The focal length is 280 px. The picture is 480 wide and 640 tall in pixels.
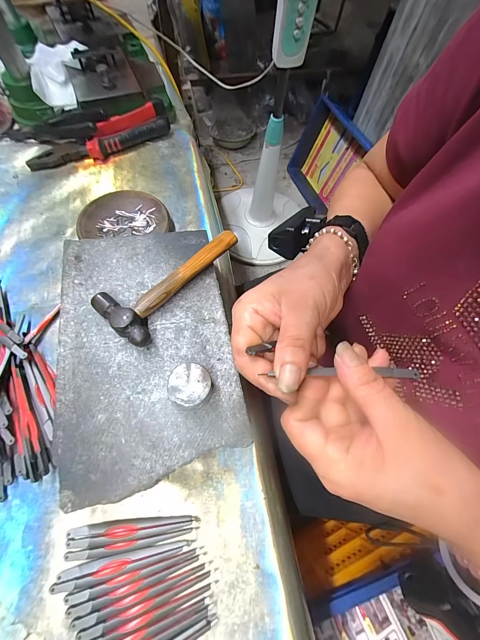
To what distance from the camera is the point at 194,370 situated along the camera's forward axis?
0.736 feet

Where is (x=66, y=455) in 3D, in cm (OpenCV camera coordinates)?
(-13.1, 10.2, 20.9)

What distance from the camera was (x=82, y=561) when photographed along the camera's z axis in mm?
226

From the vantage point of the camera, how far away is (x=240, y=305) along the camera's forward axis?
0.20 m

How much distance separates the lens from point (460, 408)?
0.18 m

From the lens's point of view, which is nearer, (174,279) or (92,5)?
(174,279)

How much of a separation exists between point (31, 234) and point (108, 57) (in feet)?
1.10

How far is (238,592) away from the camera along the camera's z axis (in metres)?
0.23

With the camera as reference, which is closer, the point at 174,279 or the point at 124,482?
the point at 124,482

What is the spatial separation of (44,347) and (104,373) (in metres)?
0.12

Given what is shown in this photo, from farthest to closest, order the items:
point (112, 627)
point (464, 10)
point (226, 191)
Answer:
point (226, 191), point (464, 10), point (112, 627)

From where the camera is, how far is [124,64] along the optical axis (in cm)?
47.2

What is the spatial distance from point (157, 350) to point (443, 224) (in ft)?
0.77

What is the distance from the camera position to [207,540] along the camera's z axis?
9.45 inches

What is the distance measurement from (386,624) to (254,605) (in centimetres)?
38.4

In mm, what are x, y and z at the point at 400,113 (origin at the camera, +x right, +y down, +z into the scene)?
(139, -179, 240)

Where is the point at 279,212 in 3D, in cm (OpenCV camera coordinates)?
(15.6, -42.9, 110.4)

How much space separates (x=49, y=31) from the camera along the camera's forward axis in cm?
54.6

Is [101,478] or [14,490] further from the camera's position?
[14,490]

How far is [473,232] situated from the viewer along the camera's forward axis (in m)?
0.17

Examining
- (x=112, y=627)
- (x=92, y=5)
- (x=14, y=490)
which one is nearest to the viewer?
(x=112, y=627)

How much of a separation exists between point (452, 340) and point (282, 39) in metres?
0.68

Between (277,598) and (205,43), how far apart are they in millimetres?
2080
